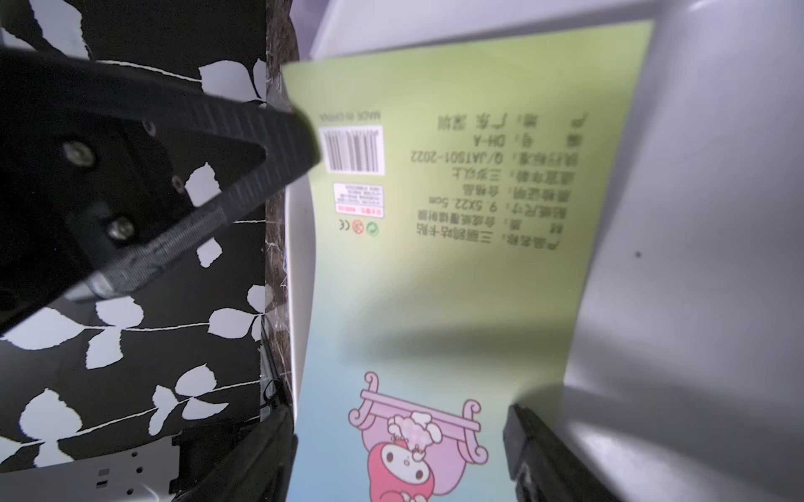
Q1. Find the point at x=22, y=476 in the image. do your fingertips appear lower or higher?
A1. In the image, the fingertips appear higher than the point at x=22, y=476.

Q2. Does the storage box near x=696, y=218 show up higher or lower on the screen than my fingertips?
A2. The storage box near x=696, y=218 is higher in the picture.

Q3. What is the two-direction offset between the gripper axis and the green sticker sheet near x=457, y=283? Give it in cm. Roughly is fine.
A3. The gripper should go 2 centimetres right and 4 centimetres up.

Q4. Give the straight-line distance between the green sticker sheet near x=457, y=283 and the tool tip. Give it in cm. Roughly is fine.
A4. Something like 5 centimetres.

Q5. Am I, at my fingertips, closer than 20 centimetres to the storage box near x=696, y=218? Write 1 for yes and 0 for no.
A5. 1

